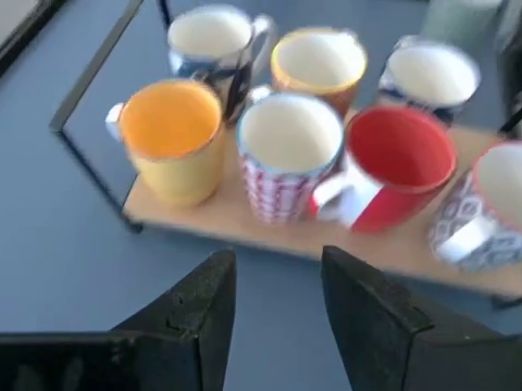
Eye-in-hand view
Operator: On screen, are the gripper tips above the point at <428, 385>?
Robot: Yes.
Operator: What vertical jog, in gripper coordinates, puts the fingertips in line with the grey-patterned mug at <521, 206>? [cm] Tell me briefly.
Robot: It's 4.6 cm down in the gripper's frame.
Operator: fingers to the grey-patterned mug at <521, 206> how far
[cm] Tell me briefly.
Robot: I estimate 27.1 cm.
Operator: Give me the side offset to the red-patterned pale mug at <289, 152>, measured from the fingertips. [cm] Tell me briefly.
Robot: Estimate: 2.3 cm right.
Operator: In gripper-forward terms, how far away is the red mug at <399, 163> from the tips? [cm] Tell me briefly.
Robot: Approximately 20.5 cm.
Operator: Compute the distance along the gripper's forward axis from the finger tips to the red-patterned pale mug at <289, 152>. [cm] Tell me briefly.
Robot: 18.2 cm ahead.
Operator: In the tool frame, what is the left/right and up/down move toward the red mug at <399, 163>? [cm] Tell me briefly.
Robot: Go 12.2 cm right and 2.1 cm down.
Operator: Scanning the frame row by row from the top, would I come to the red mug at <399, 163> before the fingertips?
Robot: Yes.
